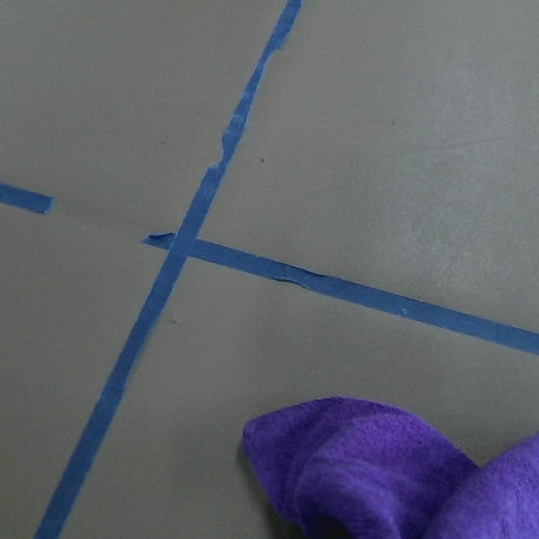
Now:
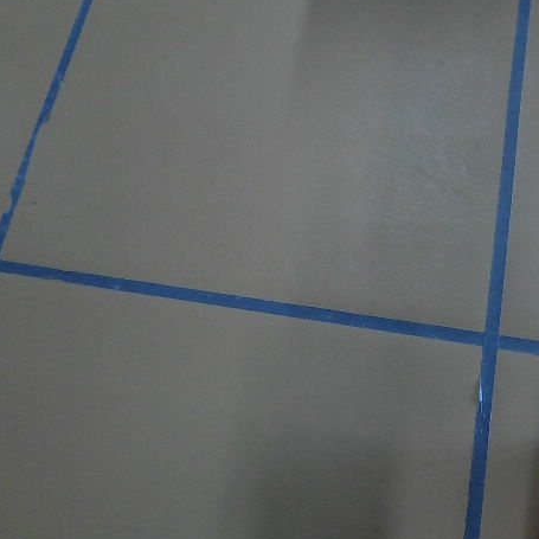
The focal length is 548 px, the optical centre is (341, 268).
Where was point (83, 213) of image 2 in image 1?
[341, 187]
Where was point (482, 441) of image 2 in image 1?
out of view
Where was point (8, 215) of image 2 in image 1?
[218, 171]
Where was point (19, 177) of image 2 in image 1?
[236, 119]
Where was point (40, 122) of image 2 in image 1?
[271, 48]
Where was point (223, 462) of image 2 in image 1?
out of view
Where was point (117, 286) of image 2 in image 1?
[404, 308]
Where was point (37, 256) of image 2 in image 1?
[264, 242]
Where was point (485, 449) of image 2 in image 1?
out of view
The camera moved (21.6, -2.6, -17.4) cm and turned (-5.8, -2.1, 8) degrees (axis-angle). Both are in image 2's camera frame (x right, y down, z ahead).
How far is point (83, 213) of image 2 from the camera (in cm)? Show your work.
Match in image 1: (341, 187)
Lens distortion: small
Without the rotation = (341, 187) rotated by (5.8, 2.1, -8) degrees = (346, 129)
Parallax in x = 346 - 83 = 263 px
Pixels from centre = 346 - 341 = 5 px
Depth = (focal length * move right - pixels from centre * move ahead) / parallax = (548 * 21.6 - 5 * (-17.4)) / 263 = (11836.8 - (-87)) / 263 = 11923.8 / 263 = 45.3 cm
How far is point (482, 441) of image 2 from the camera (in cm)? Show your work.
Match in image 1: out of view, so can't triangulate
Estimated depth ~ 37.8 cm
